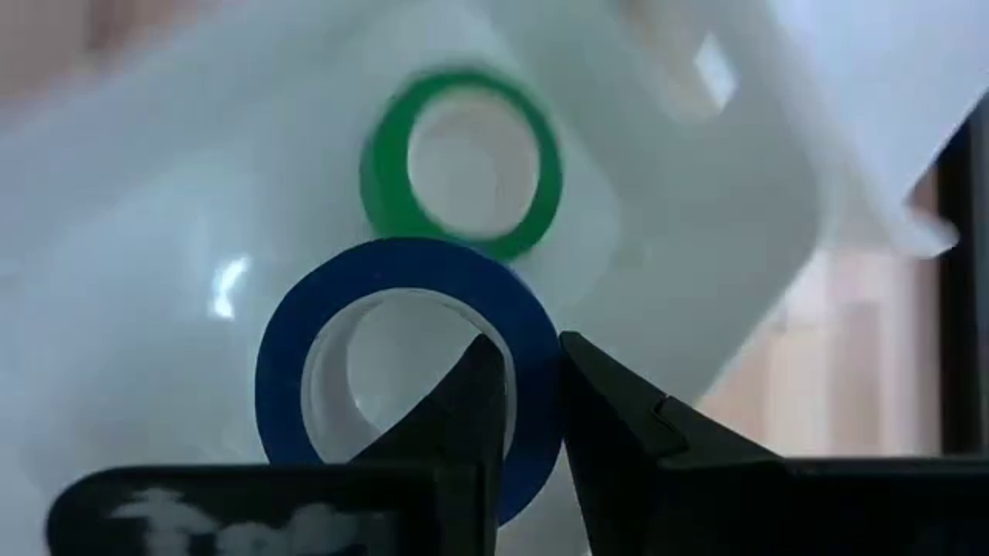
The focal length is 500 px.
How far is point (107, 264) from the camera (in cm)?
13.8
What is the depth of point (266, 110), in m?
0.15
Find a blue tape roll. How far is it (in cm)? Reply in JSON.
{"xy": [407, 263], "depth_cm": 9.7}
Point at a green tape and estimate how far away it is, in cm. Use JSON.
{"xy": [390, 170], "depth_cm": 15.3}
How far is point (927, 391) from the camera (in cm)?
28.9
